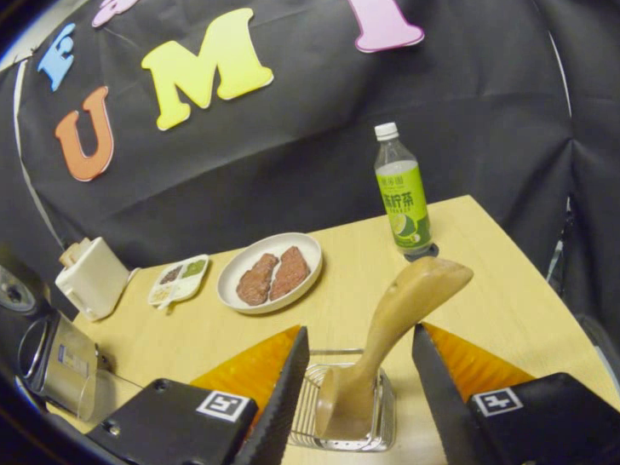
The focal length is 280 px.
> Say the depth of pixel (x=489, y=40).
38.9 centimetres
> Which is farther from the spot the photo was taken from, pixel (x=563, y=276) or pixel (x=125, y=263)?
pixel (x=125, y=263)
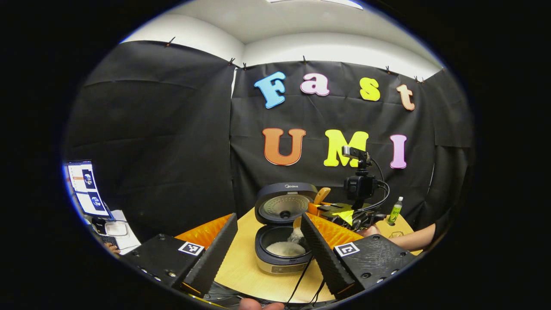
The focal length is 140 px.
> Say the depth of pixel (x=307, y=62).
83.1 centimetres
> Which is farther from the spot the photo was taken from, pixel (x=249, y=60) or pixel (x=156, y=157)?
pixel (x=249, y=60)
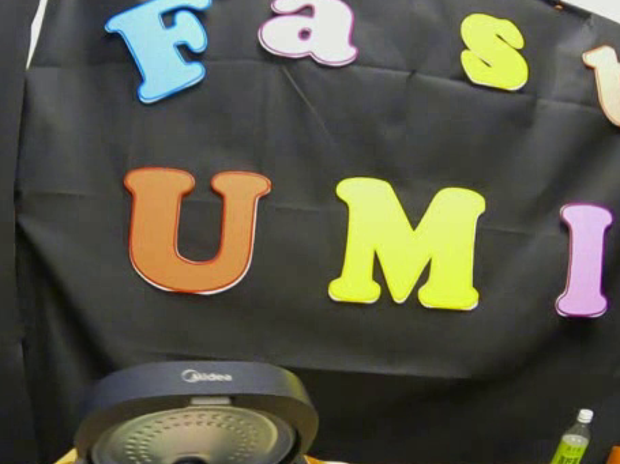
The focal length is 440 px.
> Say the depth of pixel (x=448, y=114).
91.0 centimetres
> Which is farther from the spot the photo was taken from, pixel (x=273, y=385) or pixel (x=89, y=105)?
pixel (x=89, y=105)
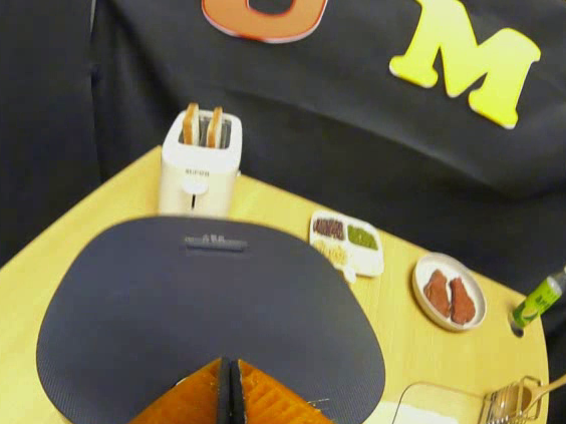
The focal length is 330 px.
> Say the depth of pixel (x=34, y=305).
30.1 centimetres
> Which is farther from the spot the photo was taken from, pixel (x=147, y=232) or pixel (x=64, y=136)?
pixel (x=64, y=136)
